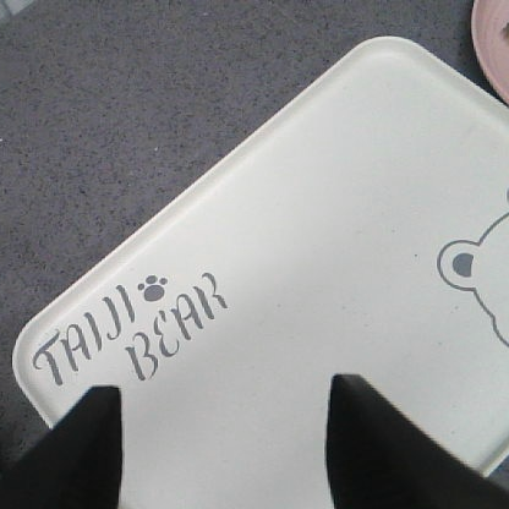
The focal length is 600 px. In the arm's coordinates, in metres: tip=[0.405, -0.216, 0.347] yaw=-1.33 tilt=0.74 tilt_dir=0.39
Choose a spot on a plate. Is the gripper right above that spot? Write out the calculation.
Plate: pixel (505, 61)
Spot straight below the gripper: (270, 466)
Error right in the picture ~ 0.176 m
Error up in the picture ~ 0.277 m
Picture right, in the arm's axes = (cos(yaw), sin(yaw)) = (cos(-1.33), sin(-1.33)) = (0.238, -0.971)
Picture up, in the arm's axes = (-sin(yaw), cos(yaw)) = (0.971, 0.238)
Move = error right * picture right + error up * picture up = 0.176 * (0.238, -0.971) + 0.277 * (0.971, 0.238) = (0.311, -0.105) m
Target = tip + move = (0.405, -0.216) + (0.311, -0.105) = (0.716, -0.321) m
Length of the move = sqrt(0.311**2 + (-0.105)**2) = 0.328 m
Lined up (within 0.02 m)? 0.328 >= 0.02, so no
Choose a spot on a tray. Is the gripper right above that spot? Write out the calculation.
Tray: pixel (383, 237)
Spot straight below the gripper: (270, 466)
Error right in the picture ~ 0.080 m
Error up in the picture ~ 0.147 m
Picture right, in the arm's axes = (cos(yaw), sin(yaw)) = (cos(-1.33), sin(-1.33)) = (0.238, -0.971)
Picture up, in the arm's axes = (-sin(yaw), cos(yaw)) = (0.971, 0.238)
Move = error right * picture right + error up * picture up = 0.080 * (0.238, -0.971) + 0.147 * (0.971, 0.238) = (0.162, -0.043) m
Target = tip + move = (0.405, -0.216) + (0.162, -0.043) = (0.567, -0.259) m
Length of the move = sqrt(0.162**2 + (-0.043)**2) = 0.168 m
Lined up (within 0.02 m)? 0.168 >= 0.02, so no
